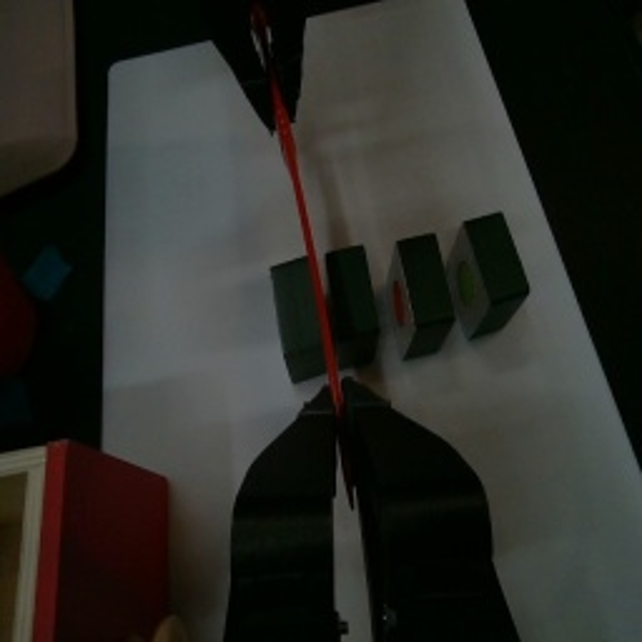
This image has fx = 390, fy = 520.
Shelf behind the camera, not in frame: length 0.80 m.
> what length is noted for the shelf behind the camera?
0.80 m
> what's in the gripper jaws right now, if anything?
The gripper is holding a long, thin red object.
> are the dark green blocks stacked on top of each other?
No, they're set out in a row.
> From where the camera stands, is the sushi roll located at <354, 302> or the white board located at <201, 229> closer?
Looks like the sushi roll.
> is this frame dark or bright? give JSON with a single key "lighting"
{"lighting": "dark"}
